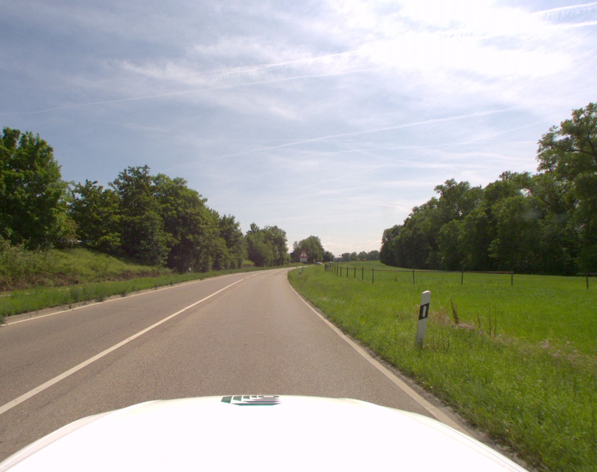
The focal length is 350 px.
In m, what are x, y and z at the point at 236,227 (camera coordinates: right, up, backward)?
(-13.64, 1.80, -74.10)

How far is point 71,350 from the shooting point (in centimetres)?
535

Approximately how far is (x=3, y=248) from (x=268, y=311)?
16411 millimetres

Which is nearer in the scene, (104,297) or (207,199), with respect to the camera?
(104,297)

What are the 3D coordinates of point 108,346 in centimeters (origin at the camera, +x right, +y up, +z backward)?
(-339, -193, -574)

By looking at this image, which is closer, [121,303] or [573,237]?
[121,303]

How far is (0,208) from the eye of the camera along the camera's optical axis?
20077 mm

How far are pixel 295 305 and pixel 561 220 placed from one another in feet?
294

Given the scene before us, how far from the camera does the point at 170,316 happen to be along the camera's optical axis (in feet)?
30.7

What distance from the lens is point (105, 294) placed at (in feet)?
43.1

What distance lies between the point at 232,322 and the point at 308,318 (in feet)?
6.96

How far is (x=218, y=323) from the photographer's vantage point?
8.41m

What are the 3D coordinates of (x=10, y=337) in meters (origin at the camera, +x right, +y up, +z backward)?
(-5.86, -2.00, -6.27)

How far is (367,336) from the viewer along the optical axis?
685 cm

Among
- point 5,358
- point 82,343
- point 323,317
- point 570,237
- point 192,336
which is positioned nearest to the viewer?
point 5,358

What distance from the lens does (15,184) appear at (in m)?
21.2

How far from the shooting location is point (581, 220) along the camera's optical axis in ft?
276

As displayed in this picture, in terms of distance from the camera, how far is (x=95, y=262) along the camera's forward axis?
2399 centimetres

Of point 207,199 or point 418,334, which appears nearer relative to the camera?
point 418,334

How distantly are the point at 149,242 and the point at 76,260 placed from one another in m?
10.3

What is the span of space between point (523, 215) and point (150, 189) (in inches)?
3199

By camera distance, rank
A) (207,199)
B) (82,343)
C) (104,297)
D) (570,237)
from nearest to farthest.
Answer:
(82,343) → (104,297) → (207,199) → (570,237)

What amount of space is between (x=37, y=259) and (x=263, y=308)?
14.0m
